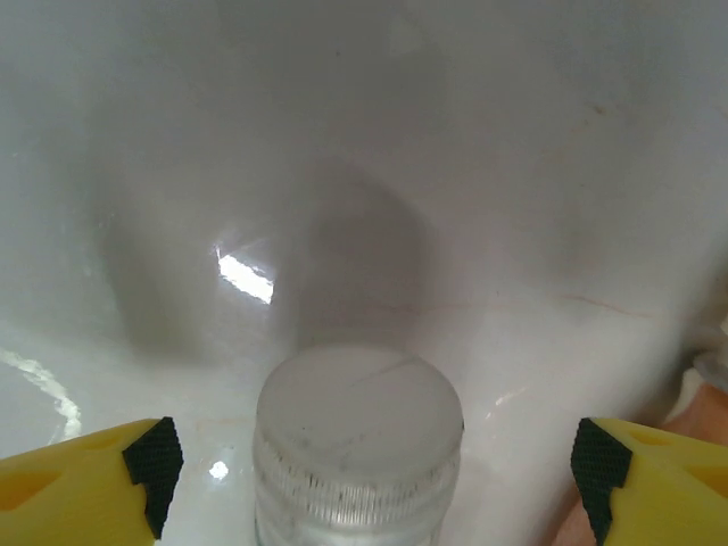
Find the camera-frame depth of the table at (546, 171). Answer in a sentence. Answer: I'd say 9.3cm.
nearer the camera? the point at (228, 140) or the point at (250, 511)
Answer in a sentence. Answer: It's the point at (228, 140).
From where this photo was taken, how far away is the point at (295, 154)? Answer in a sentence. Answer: It's 8.6cm away.
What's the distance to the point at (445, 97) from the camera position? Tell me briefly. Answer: About 8.4cm from the camera.
